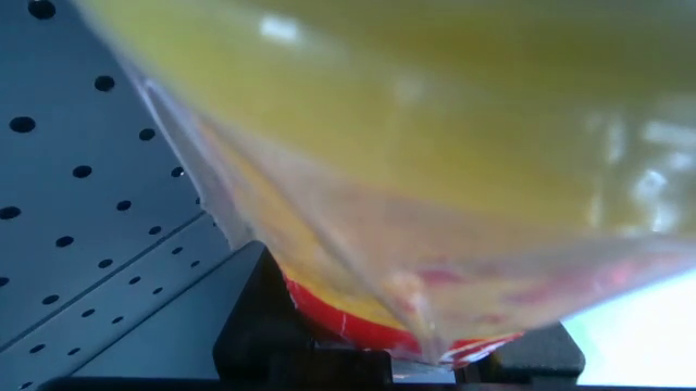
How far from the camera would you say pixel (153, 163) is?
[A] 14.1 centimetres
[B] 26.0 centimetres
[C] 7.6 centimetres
A
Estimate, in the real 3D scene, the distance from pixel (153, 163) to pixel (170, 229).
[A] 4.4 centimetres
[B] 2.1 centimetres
A
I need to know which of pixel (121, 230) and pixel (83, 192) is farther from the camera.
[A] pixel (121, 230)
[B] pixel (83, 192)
A
